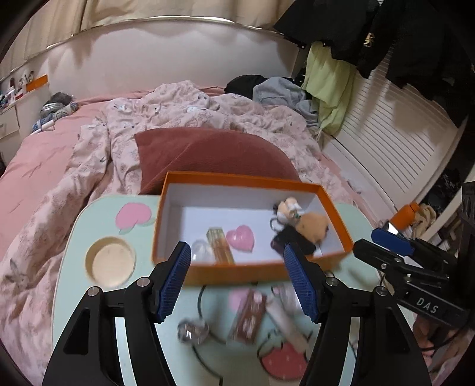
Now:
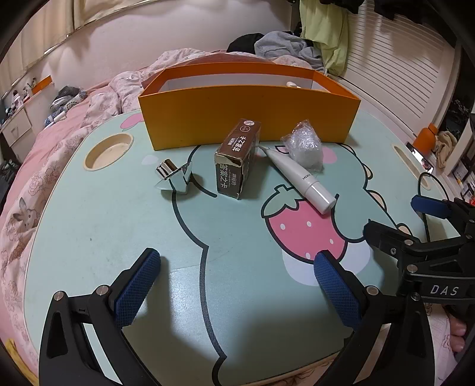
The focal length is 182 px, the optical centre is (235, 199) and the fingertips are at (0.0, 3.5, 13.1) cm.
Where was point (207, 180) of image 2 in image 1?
[216, 325]
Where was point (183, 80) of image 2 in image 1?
[185, 188]
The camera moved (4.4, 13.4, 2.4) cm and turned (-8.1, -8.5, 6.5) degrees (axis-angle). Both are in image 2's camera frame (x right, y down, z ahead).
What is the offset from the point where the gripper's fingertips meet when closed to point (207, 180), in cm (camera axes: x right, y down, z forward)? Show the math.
In image 1: (216, 325)
Lens distortion: too large to triangulate
Depth by eye ≈ 15.7 cm
Right of the camera = (x - centre x) * depth / focal length = (207 - 235) * 15.7 / 182 = -2.4 cm
Down from the camera = (y - centre y) * depth / focal length = (180 - 199) * 15.7 / 182 = -1.6 cm
Offset = (right, down, depth) - fingertips = (-2.4, -1.6, 15.7) - (0.0, 3.5, 13.1) = (-2.4, -5.1, 2.6) cm
Between the fingers? no
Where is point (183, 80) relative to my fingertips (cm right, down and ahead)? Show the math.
In image 1: (185, 188)
Lens distortion: too large to triangulate
Depth by eye ≈ 22.6 cm
Right of the camera ≈ -8.0 cm
Down from the camera ≈ -18.0 cm
Offset = (right, down, depth) - fingertips = (-8.0, -18.0, 22.6) - (0.0, 3.5, 13.1) = (-8.0, -21.5, 9.5) cm
Between the fingers? no
